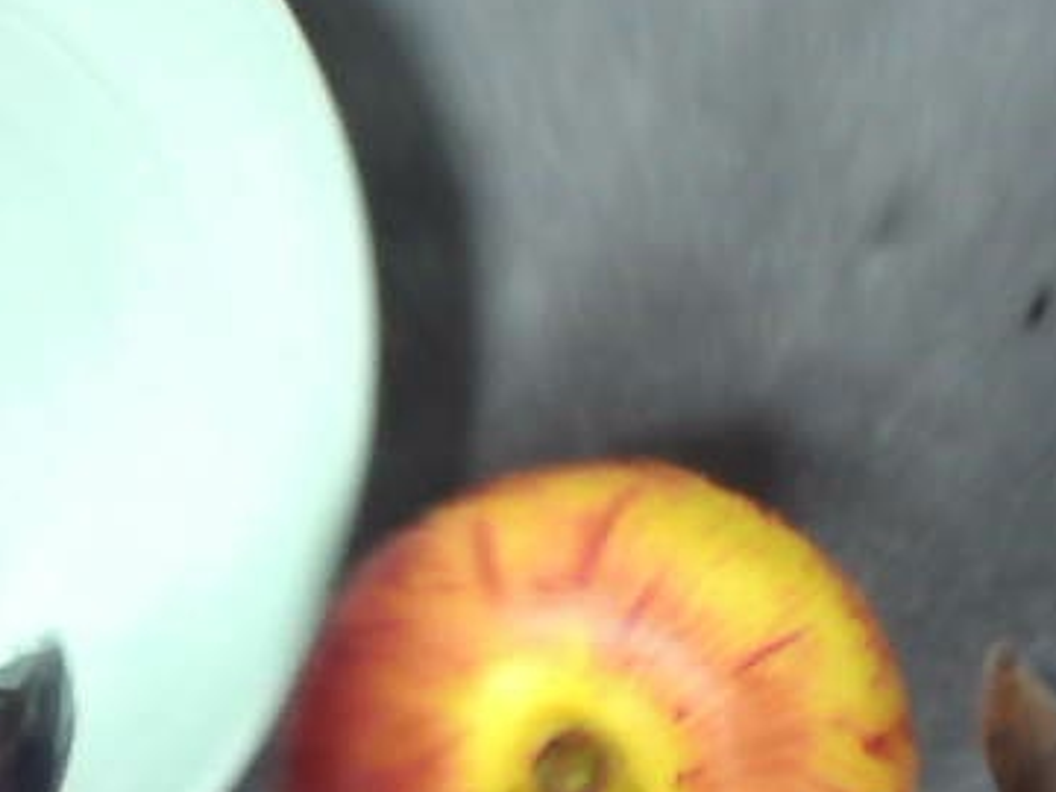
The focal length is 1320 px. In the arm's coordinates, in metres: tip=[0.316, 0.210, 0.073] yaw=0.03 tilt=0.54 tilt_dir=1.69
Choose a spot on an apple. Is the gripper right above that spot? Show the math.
Apple: pixel (602, 767)
Spot straight below the gripper: (535, 682)
Error right in the image: about 0.007 m
Error up in the image: about -0.007 m
Image right, in the arm's axes = (cos(yaw), sin(yaw)) = (cos(0.03), sin(0.03)) = (1.000, 0.030)
Image up, in the arm's axes = (-sin(yaw), cos(yaw)) = (-0.030, 1.000)
Move = error right * image right + error up * image up = 0.007 * (1.000, 0.030) + (-0.007) * (-0.030, 1.000) = (0.007, -0.007) m
Goal = tip + move = (0.316, 0.210) + (0.007, -0.007) = (0.323, 0.203) m
Distance to move = sqrt(0.007^2 + (-0.007)^2) = 0.010 m
Lined up (within 0.02 m)? 0.010 < 0.02, so yes
